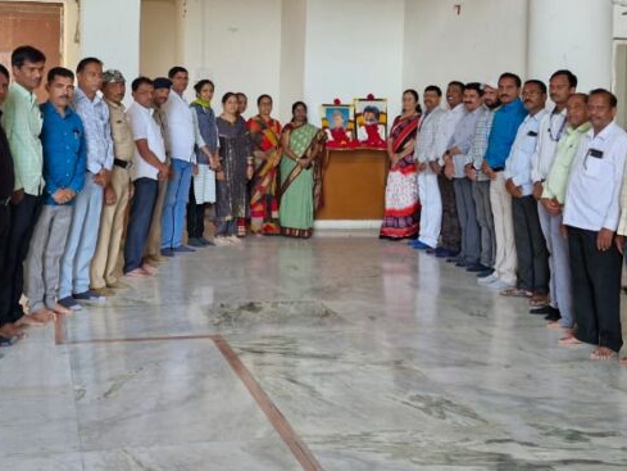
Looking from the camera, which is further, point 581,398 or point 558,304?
point 558,304

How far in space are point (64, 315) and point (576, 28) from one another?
4.59 meters

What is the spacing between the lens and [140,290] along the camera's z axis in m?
6.42

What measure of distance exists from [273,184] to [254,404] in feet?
18.8

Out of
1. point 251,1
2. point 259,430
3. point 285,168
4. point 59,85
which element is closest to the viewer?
point 259,430

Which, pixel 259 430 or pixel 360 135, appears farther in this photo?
pixel 360 135

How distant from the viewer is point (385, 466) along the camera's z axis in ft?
10.8

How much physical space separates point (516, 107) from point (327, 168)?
336 cm

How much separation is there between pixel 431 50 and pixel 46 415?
297 inches

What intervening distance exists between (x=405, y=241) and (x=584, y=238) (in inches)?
165

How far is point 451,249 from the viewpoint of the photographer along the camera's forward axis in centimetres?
832

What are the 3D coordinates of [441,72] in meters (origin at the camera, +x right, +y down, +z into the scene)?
(1.39, -1.77, 10.07)

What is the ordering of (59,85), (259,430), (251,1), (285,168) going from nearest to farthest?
(259,430) → (59,85) → (285,168) → (251,1)

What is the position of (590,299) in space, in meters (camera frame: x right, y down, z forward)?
(1.53, 0.36, 5.19)

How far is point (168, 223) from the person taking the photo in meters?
8.07

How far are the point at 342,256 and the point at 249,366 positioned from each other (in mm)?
3823

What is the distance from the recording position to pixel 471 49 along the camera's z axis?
9418 mm

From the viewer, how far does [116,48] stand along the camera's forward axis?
851cm

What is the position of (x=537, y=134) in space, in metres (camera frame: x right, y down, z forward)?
(1.50, -0.68, 6.25)

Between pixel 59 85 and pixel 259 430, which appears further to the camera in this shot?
pixel 59 85

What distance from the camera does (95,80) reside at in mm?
5657

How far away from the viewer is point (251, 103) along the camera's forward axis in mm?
11958

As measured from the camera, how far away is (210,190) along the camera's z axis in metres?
8.83
